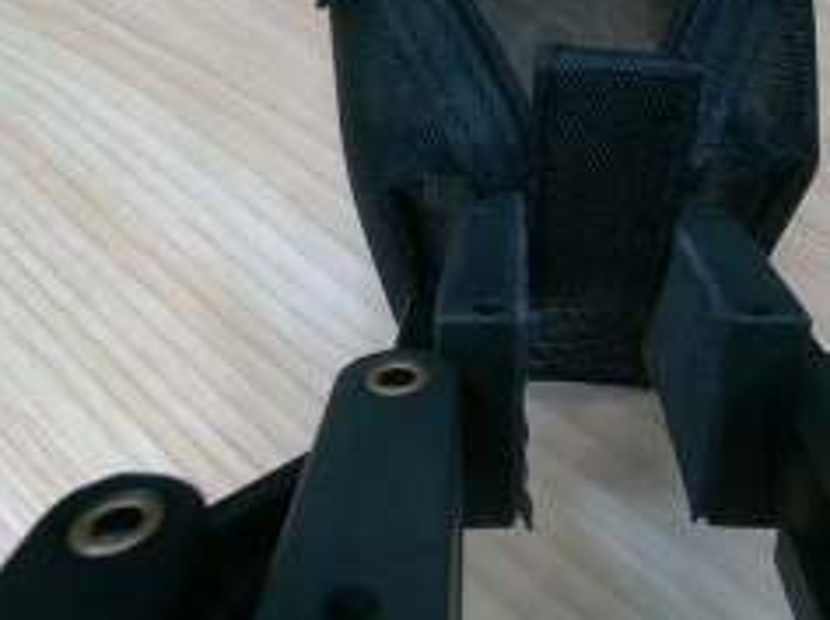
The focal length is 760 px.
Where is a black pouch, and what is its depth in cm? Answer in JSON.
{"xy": [572, 22], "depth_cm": 21.8}
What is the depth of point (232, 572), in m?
0.064
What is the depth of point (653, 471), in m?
0.139
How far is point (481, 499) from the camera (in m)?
0.078
